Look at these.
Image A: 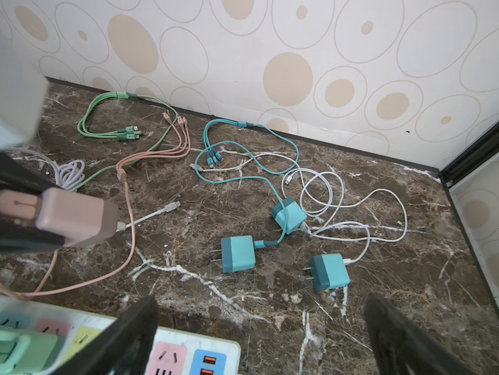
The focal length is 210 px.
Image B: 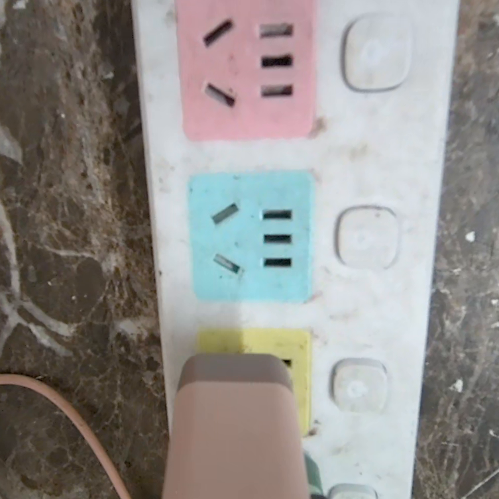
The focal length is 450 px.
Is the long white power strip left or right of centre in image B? right
